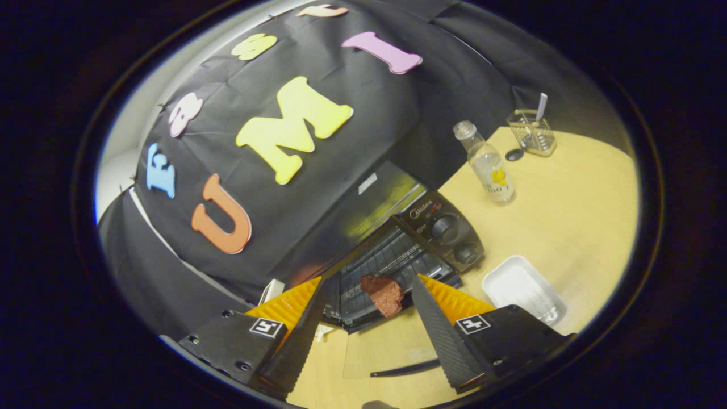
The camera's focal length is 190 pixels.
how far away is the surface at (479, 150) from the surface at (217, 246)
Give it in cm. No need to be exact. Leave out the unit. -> 102
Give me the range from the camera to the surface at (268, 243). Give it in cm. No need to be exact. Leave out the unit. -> 64
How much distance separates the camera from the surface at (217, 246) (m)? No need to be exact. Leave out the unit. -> 0.63
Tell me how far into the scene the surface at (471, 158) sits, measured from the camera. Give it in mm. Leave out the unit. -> 274
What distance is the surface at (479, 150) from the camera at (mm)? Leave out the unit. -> 245
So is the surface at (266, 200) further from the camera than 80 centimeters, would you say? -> No.
